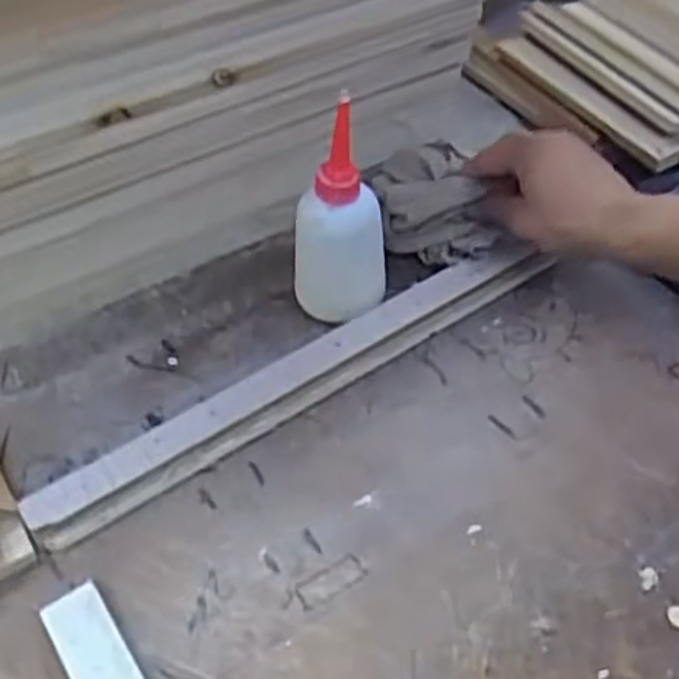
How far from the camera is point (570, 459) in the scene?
577 millimetres

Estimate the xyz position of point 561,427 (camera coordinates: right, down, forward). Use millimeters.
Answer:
(143, 57, 594)

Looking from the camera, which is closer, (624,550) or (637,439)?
(624,550)

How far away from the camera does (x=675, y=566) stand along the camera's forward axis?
51.9 cm

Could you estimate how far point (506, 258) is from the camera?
0.67m

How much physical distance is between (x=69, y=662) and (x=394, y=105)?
0.46 m

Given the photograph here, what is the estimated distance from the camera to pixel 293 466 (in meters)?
0.57

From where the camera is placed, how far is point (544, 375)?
619 millimetres

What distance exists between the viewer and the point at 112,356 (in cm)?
62.4

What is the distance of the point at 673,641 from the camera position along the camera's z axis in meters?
0.49

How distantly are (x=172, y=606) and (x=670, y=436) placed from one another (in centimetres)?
32.6

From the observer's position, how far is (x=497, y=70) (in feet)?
2.64

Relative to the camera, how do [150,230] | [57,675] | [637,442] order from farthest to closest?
[150,230] → [637,442] → [57,675]

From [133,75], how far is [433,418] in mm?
290

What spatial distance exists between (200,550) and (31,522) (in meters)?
0.10

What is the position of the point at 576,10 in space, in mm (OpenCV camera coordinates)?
(213, -296, 834)

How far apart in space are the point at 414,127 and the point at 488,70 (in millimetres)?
89

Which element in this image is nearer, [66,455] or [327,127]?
[66,455]

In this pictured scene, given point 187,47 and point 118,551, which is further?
point 187,47

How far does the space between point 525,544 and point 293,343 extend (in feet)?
0.66

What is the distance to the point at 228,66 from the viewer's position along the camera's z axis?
600mm

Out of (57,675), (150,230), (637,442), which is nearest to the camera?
(57,675)

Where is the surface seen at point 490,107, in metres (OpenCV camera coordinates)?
(0.135, -0.208, 0.828)
